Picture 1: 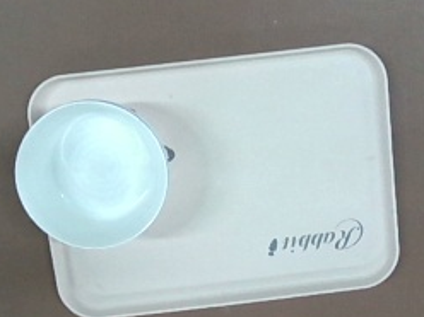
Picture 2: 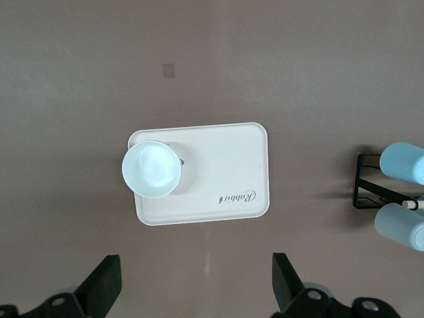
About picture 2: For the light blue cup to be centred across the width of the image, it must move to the left.
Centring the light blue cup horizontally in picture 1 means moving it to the right.
